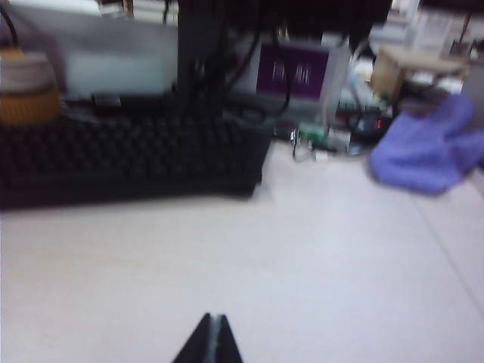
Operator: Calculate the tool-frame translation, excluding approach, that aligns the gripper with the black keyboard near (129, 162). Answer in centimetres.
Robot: left: 13.7cm, then down: 10.1cm
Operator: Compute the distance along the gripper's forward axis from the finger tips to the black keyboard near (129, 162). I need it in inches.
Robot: 12.1in
